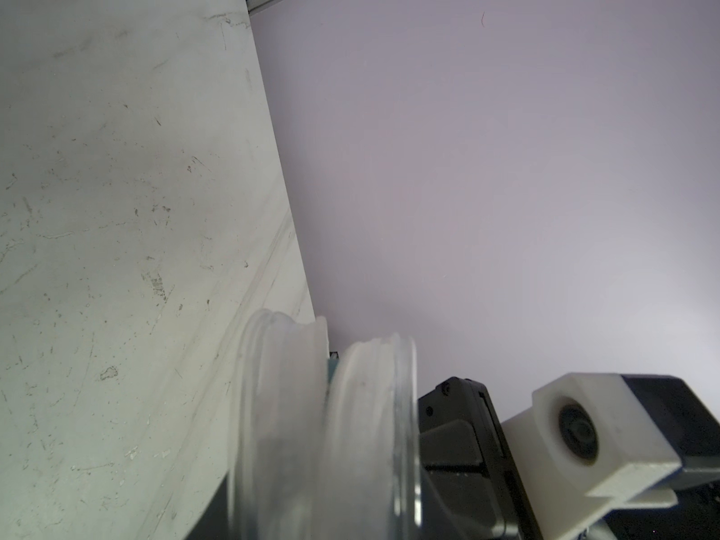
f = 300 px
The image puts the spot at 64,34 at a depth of 224 millimeters.
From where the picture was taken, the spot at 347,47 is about 558 millimeters away.
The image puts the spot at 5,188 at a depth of 180 millimeters.
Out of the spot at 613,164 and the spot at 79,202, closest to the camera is the spot at 79,202.
